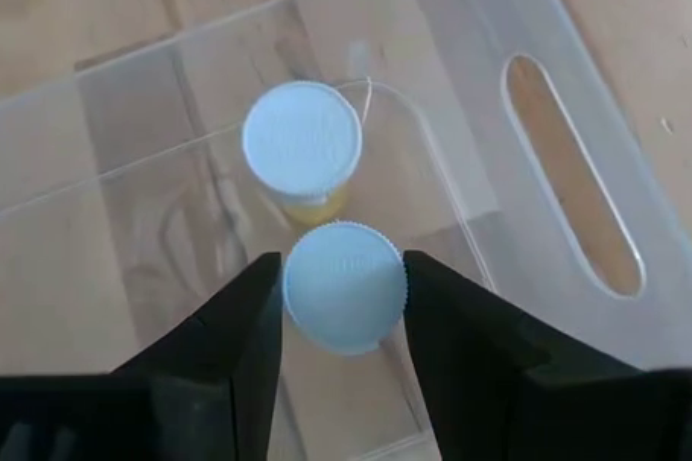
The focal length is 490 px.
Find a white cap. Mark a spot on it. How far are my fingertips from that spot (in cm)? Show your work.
Where the fingertips would meet: pixel (348, 270), depth ≈ 10.9 cm
White cap: pixel (344, 276), depth ≈ 10.1 cm
Ahead = object depth − fingertip depth = 10.1 − 10.9 = -0.8 cm
Right of the fingertips ≈ -0.2 cm
Down from the fingertips ≈ 0.0 cm
Total distance = √(ahead² + right² + down²) = √((-0.8)² + (-0.2)² + 0.0²) = 0.8 cm
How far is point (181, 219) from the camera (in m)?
0.174
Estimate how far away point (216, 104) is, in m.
0.181
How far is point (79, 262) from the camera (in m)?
0.174
